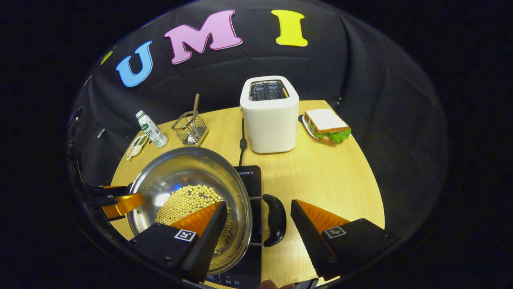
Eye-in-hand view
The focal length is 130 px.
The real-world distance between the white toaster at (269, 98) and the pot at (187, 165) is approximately 0.231 m.
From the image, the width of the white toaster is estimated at 0.112 m.
